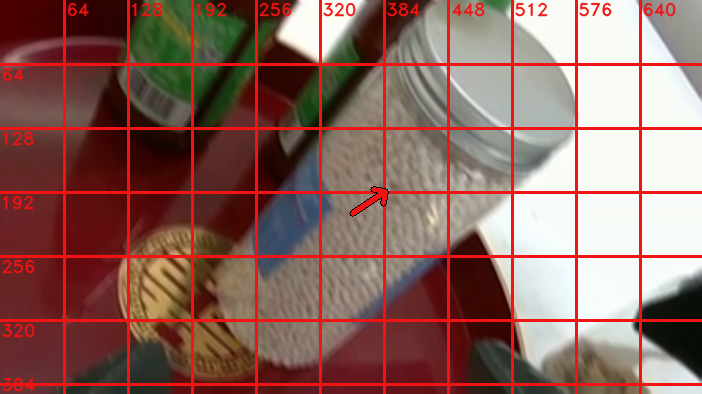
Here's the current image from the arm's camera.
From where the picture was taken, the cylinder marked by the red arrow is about 0.238 metres away.
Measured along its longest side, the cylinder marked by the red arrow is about 0.156 metres.
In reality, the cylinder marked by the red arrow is 0.055 metres wide.
